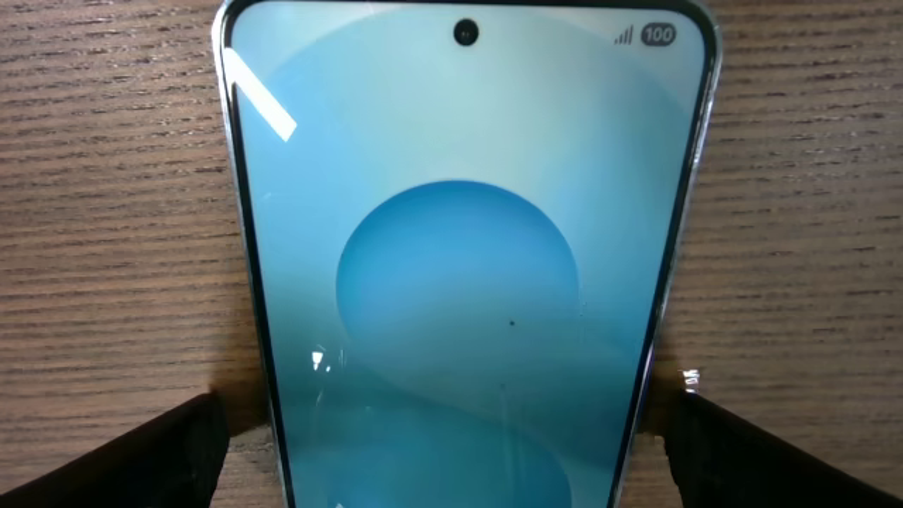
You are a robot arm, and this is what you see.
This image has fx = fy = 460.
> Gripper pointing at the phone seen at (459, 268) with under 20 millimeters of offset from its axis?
nope
